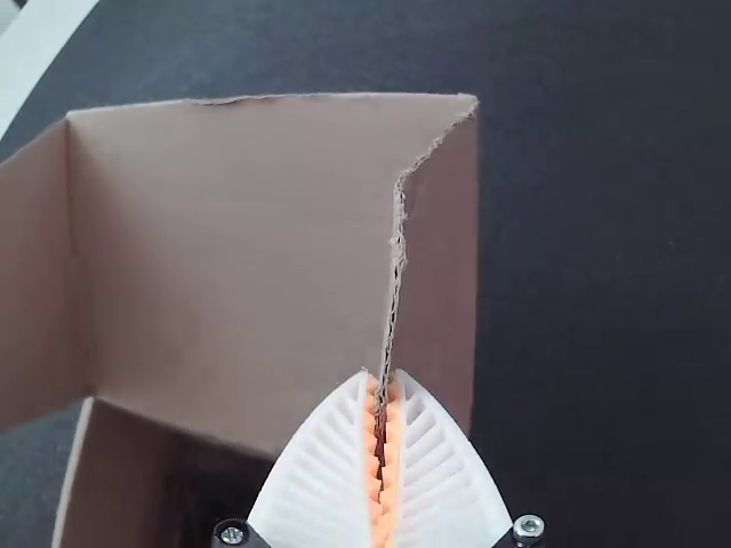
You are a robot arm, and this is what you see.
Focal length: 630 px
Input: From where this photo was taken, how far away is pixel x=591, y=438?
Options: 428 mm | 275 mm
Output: 275 mm
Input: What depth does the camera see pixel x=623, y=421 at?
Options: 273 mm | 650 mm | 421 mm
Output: 273 mm
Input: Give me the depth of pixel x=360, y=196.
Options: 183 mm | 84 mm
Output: 183 mm
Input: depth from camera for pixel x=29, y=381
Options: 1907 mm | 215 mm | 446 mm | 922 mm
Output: 215 mm
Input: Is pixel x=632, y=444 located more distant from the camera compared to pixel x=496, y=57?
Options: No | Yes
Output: No
